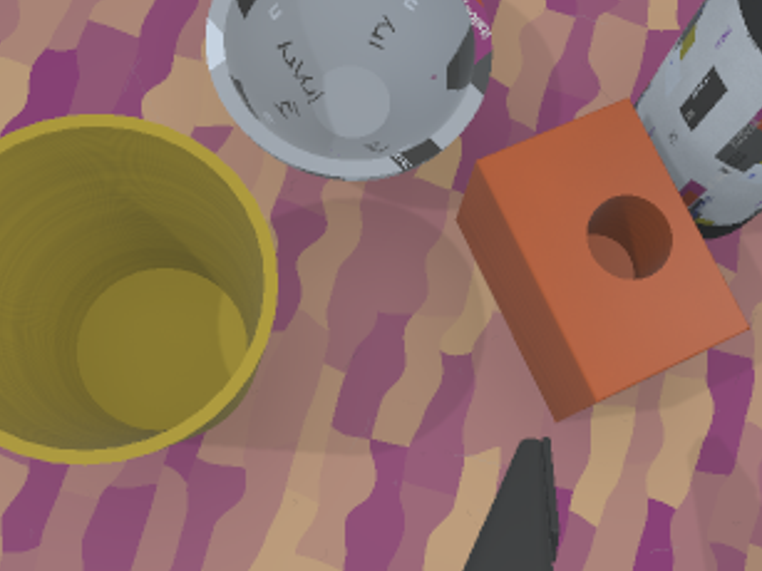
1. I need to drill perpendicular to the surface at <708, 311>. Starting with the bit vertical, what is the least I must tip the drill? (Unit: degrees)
approximately 0 degrees
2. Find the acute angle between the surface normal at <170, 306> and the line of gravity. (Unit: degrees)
approximately 0 degrees
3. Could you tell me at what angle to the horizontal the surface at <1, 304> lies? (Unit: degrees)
approximately 81 degrees
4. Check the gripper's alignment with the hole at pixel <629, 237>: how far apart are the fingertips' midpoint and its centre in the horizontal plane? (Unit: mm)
approximately 63 mm
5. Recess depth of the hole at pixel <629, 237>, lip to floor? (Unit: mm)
approximately 33 mm
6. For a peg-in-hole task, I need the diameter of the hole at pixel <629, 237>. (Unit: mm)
approximately 24 mm
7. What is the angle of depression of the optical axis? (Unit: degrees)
approximately 74 degrees
